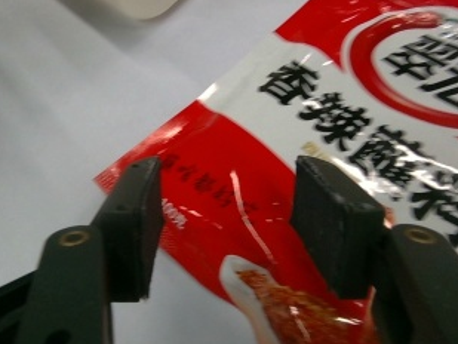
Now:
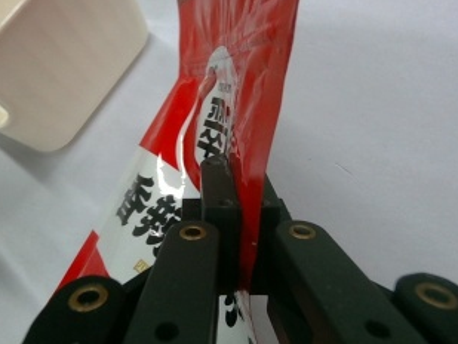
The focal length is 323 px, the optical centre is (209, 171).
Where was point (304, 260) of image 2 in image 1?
on the gripper
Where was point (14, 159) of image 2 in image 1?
[93, 26]
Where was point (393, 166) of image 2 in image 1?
out of view
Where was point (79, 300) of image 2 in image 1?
on the gripper
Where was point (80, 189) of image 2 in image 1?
[173, 61]
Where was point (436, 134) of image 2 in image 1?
out of view
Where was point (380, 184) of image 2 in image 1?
out of view
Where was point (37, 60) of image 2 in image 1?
out of view
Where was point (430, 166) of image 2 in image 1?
out of view
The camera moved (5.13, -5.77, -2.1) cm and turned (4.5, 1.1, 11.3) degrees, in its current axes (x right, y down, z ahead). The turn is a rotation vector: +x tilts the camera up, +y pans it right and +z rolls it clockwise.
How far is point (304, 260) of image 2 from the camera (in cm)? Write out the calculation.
Same point in image 1: it moves with the camera, so can't triangulate
Depth: about 6.3 cm
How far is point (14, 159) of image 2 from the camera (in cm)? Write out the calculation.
Same point in image 1: (93, 26)
Lens distortion: small
With the camera's turn undone = (93, 26) rotated by (-4.5, -1.1, -11.3) degrees = (66, 80)
Disparity in y = 80 - 159 = -79 px
Pixels from centre = 80 - 171 = -91 px
Depth = (focal length * move down - pixels from centre * move ahead) / disparity = (323 * (-5.77) - (-91) * (-2.1)) / (-79) = (-1863.71 - 191.1) / (-79) = -2054.81 / (-79) = 26.0 cm
